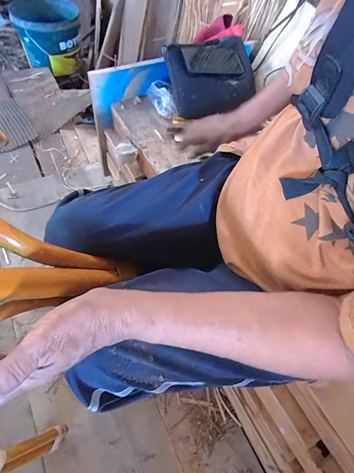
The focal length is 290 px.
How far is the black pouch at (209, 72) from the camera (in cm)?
75.9
